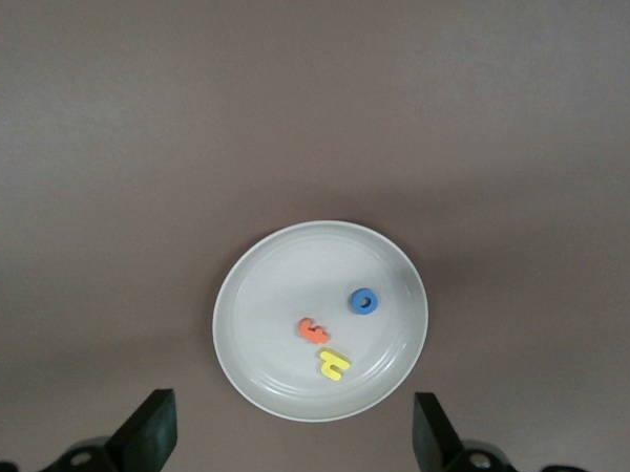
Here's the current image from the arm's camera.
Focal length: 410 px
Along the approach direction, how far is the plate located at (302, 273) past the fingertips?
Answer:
~21.6 cm
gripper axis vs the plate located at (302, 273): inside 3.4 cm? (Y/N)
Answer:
Y
